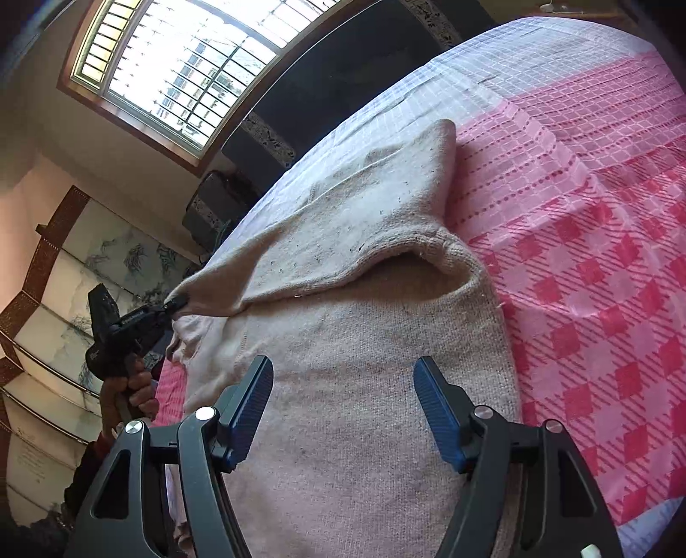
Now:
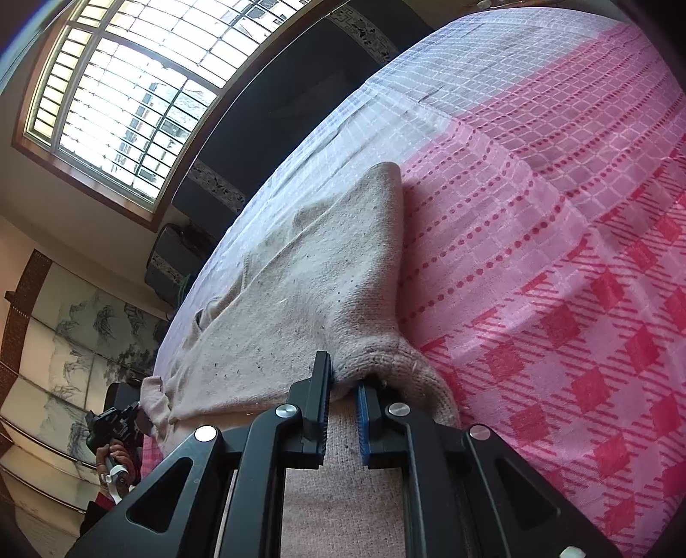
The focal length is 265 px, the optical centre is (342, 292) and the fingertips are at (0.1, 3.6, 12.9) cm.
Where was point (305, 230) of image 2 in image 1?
[375, 163]
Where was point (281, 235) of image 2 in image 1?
[350, 169]
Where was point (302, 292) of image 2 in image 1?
[366, 203]
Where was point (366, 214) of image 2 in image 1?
[424, 153]
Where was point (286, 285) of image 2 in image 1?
[352, 200]
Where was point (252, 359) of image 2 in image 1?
[311, 253]
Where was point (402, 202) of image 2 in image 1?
[454, 147]
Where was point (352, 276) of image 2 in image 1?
[409, 190]
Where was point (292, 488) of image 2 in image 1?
[343, 359]
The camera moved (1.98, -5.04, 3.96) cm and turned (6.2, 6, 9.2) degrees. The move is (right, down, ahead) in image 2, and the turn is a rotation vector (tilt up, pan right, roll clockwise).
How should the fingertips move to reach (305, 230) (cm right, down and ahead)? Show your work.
Same point in image 1: (375, 163)
Lens distortion: too large to triangulate
Depth by eye ≈ 20.3 cm
Right of the camera = (x - centre x) * depth / focal length = (305 - 342) * 20.3 / 265 = -2.8 cm
Down from the camera = (y - centre y) * depth / focal length = (230 - 292) * 20.3 / 265 = -4.7 cm
Offset = (right, down, depth) - fingertips = (-2.8, -4.7, 20.3) - (0.1, 3.6, 12.9) = (-2.9, -8.3, 7.4) cm
Would the fingertips close on that exact spot? no
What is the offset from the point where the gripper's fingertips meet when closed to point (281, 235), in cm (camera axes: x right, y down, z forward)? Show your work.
Same point in image 1: (350, 169)
Lens distortion: too large to triangulate
Depth by eye ≈ 25.2 cm
Right of the camera ≈ -6.0 cm
Down from the camera ≈ -5.6 cm
Offset = (right, down, depth) - fingertips = (-6.0, -5.6, 25.2) - (0.1, 3.6, 12.9) = (-6.1, -9.2, 12.3) cm
Would the fingertips close on that exact spot? no
